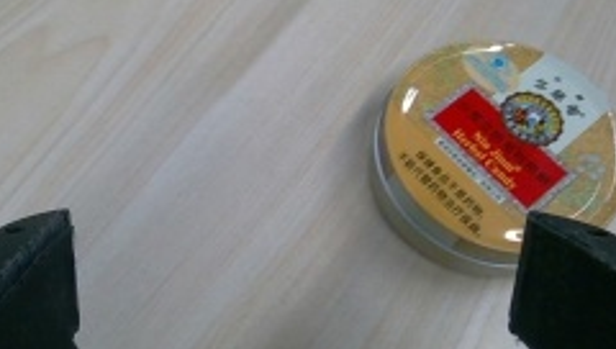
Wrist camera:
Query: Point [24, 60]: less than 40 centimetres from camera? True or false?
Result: true
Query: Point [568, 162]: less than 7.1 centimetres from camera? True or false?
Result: false
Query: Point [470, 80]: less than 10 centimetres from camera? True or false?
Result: false
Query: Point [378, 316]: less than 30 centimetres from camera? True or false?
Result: true
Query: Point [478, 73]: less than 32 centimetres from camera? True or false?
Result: true
